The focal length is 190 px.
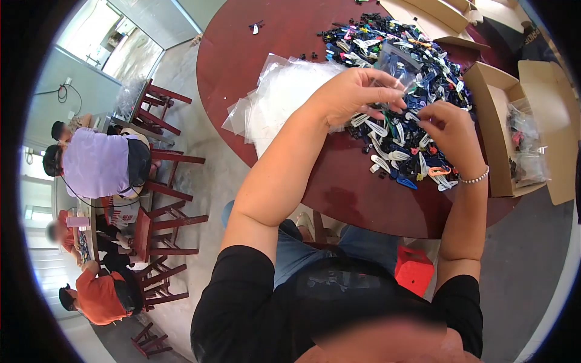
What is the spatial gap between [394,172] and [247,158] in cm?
27.7

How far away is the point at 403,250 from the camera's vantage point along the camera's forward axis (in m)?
0.968

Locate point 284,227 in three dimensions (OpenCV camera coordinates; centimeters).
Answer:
(-9.8, 20.3, 81.3)

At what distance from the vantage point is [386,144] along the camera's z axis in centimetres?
31.1

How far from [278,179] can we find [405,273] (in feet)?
2.982

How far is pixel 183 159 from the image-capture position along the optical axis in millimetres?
1144

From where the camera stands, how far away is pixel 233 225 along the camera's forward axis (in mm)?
277

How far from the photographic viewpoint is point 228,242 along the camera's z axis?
0.259 metres

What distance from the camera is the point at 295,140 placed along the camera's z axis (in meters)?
0.249

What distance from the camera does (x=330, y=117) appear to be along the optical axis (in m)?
0.242

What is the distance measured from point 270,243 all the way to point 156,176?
5.116 feet

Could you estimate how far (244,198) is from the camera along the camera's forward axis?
27.9 cm

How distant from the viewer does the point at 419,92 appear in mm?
269

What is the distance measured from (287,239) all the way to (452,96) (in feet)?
2.161

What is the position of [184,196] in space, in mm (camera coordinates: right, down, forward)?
(-983, 121, 1272)

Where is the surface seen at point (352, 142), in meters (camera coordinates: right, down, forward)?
(0.084, -0.072, 0.327)
